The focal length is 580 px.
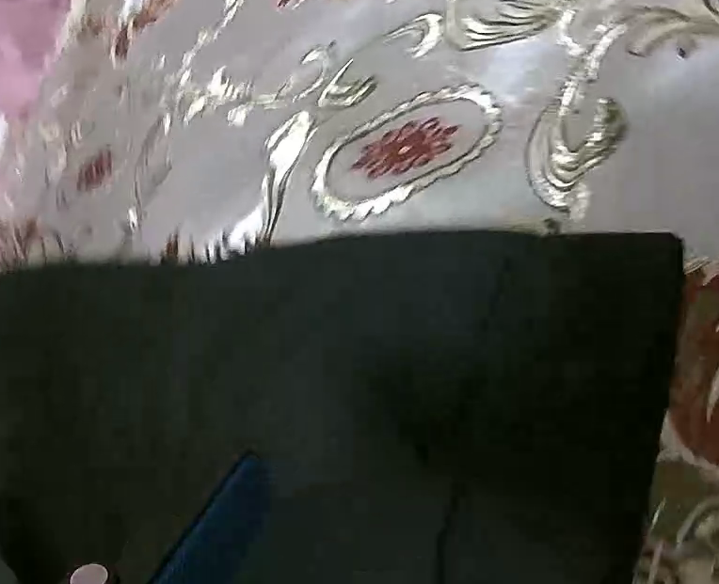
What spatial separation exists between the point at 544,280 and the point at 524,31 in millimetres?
81

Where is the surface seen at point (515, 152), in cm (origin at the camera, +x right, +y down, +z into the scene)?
(4.3, -4.0, 15.6)

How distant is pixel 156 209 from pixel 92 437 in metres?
0.113

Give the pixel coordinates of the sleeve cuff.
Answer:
(335, 398)

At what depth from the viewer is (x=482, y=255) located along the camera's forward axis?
0.499ft

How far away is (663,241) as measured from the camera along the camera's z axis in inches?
4.85

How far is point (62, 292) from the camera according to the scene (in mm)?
305

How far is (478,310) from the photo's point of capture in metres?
0.148

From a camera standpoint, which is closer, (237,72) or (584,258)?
(584,258)

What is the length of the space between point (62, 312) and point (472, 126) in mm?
250

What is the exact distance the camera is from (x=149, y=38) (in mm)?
376

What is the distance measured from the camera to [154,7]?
0.404 metres

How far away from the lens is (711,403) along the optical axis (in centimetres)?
10.8

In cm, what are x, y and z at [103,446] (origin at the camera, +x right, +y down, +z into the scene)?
(-12.2, 6.9, 24.4)

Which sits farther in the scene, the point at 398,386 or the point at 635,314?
the point at 398,386

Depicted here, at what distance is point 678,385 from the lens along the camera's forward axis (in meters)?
0.114

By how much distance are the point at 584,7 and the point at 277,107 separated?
0.129m

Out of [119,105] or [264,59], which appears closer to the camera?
[264,59]
